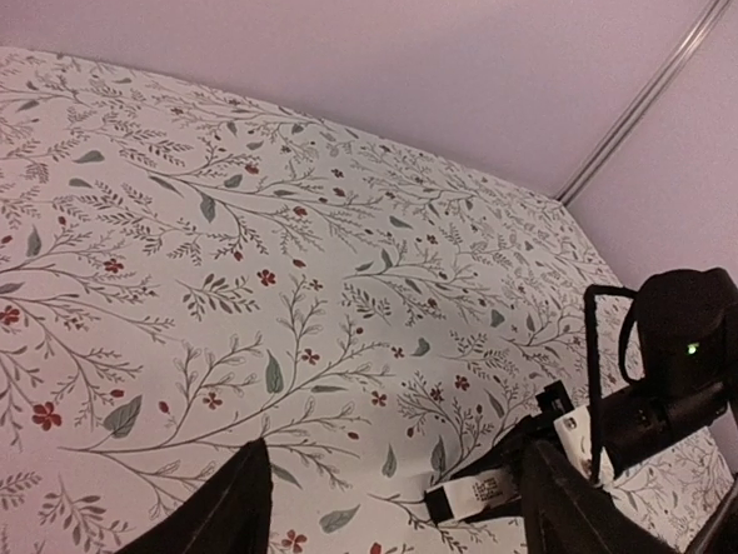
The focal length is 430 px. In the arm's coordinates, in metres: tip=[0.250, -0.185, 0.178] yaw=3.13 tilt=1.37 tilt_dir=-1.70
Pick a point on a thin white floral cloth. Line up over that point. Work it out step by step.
Thin white floral cloth: at (232, 269)
Where the gripper would land: (241, 549)
Error right in the picture ≈ -0.055 m
Error up in the picture ≈ 0.207 m
Picture right, in the arm's axes = (cos(yaw), sin(yaw)) = (cos(3.13), sin(3.13)) = (-1.000, 0.012)
Picture up, in the arm's axes = (-sin(yaw), cos(yaw)) = (-0.012, -1.000)
Move = error right × picture right + error up × picture up = -0.055 × (-1.000, 0.012) + 0.207 × (-0.012, -1.000) = (0.053, -0.208) m
Goal = tip + move = (0.250, -0.185) + (0.053, -0.208) = (0.303, -0.393) m
Distance to move = √(0.053² + (-0.208)²) = 0.215 m
Lined up before moving (within 0.02 m)? 0.215 ≥ 0.02, so no
